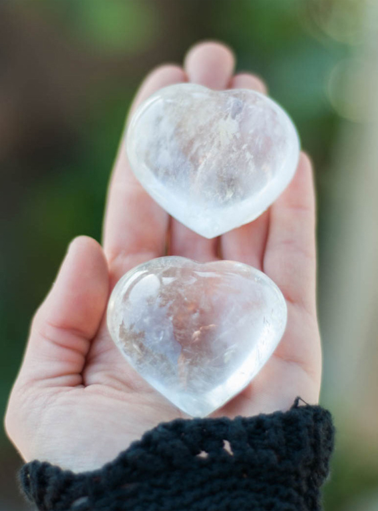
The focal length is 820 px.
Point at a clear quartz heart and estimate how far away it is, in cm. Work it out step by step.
Pixel: (196, 327)
Endpoints: (107, 318), (280, 338)
Size in the image = sqrt((280 - 107)**2 + (338 - 318)**2) = 174 px
Real size ~ 5.9 cm
Distance = focal length * real size / size in the image = 820 * 5.9 / 174 = 27.8 cm
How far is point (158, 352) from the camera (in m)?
0.276
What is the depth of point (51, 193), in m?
0.394
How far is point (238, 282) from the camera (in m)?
0.283
